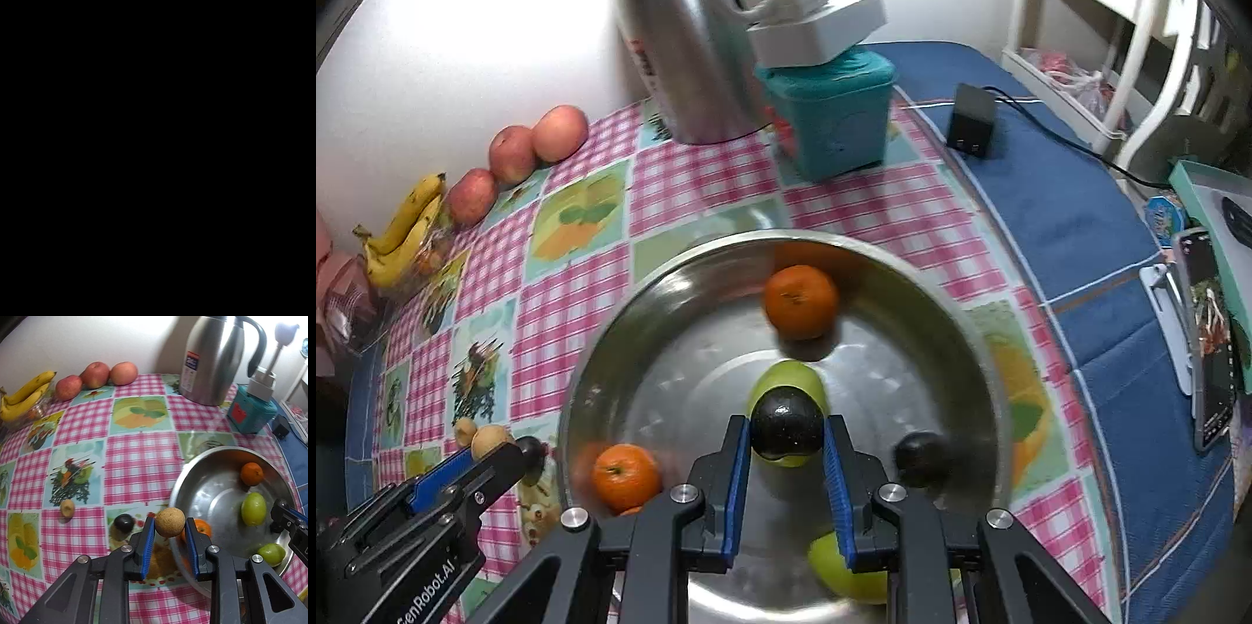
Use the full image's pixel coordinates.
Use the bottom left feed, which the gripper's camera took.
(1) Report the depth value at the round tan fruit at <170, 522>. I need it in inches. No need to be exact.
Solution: Close to 4 inches.
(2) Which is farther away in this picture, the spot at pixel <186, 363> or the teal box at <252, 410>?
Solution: Looks like the spot at pixel <186, 363>.
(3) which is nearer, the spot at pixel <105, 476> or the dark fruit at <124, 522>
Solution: The dark fruit at <124, 522>.
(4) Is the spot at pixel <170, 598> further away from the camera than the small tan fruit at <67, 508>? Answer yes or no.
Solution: No
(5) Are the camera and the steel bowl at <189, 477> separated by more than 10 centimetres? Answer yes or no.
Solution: Yes
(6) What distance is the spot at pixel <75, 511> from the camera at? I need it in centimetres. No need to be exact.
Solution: I'd estimate 19 centimetres.
